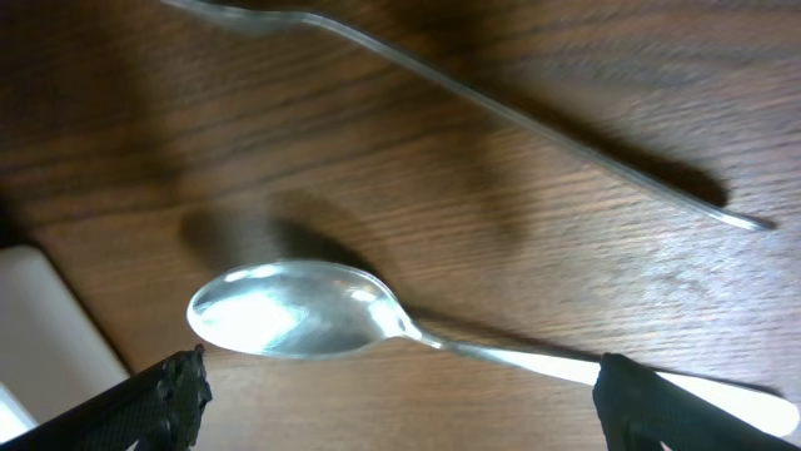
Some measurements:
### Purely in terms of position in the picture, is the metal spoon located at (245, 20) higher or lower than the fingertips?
higher

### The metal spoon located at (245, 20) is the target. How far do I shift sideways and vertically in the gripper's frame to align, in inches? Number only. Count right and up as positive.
[-1.6, 3.0]

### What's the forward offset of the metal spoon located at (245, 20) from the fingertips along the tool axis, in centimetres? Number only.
4.7

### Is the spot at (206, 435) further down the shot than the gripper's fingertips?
yes

